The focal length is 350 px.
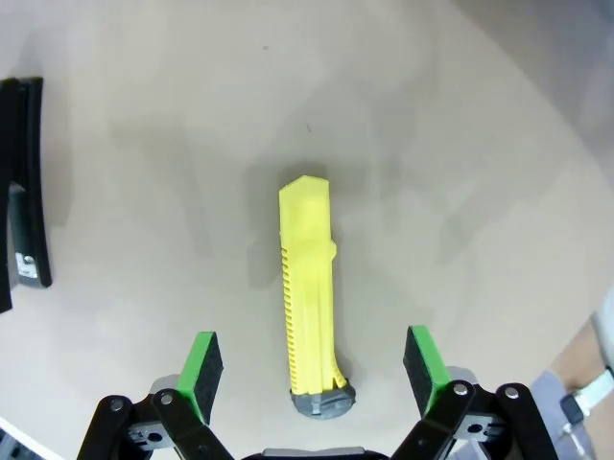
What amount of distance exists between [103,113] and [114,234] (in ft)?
0.198

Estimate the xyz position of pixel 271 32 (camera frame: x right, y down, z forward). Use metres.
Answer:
(-0.016, -0.088, 0.131)

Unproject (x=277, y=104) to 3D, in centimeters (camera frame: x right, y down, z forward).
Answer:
(-1.3, -5.7, 14.3)

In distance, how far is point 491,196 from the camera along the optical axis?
16.4 cm

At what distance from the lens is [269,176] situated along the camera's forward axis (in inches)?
6.05

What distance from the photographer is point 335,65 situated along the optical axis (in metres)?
0.138

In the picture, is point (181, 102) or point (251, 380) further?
point (251, 380)

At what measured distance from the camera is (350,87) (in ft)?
0.466

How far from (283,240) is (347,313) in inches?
2.19

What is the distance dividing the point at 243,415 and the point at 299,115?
184 mm

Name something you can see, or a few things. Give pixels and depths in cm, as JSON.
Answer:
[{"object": "stapler", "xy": [24, 192], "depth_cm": 13.4}]

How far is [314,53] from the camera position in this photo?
0.446ft

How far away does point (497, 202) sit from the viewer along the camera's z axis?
16.5 centimetres

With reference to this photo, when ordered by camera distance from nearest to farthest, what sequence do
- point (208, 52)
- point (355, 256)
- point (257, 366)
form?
point (208, 52) < point (355, 256) < point (257, 366)

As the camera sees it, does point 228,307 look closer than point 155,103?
No

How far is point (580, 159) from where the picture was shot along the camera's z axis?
0.523 ft

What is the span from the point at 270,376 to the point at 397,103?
16.3 centimetres

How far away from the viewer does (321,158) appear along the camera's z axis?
0.152 meters
